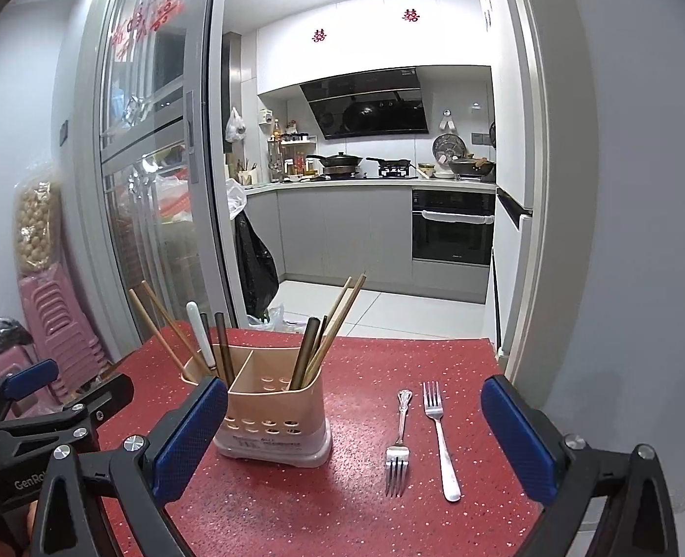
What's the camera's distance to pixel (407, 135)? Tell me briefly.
It's roughly 211 cm from the lens.

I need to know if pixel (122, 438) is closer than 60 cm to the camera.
yes

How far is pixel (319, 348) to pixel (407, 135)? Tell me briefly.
I'd say 222 cm.

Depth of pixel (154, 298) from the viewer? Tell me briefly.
30 cm, roughly.

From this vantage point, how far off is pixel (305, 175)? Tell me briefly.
Depth: 239 cm.

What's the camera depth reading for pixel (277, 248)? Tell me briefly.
233 cm or so.

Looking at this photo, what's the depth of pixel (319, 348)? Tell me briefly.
Approximately 30 cm.

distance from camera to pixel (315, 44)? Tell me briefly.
174 cm or so.

